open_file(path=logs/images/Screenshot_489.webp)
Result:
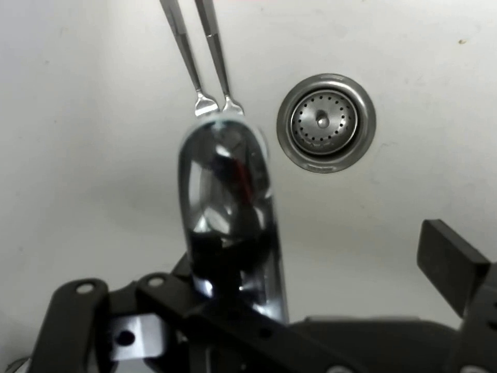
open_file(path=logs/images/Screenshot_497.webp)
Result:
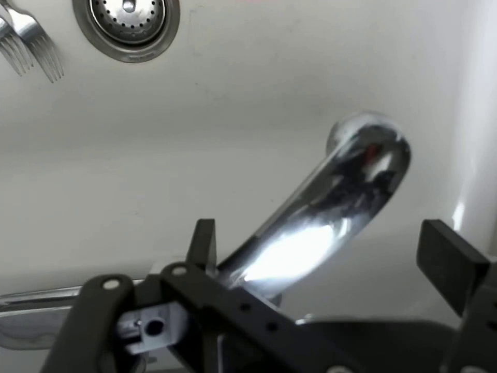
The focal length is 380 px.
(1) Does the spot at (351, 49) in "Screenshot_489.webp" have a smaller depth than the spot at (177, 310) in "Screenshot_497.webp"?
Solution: No.
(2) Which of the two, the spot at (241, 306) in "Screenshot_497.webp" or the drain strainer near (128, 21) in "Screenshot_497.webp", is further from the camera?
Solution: The drain strainer near (128, 21) in "Screenshot_497.webp".
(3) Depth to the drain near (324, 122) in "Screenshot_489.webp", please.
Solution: 44.7 centimeters.
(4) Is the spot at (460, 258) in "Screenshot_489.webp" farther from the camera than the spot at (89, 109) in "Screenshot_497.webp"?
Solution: No.
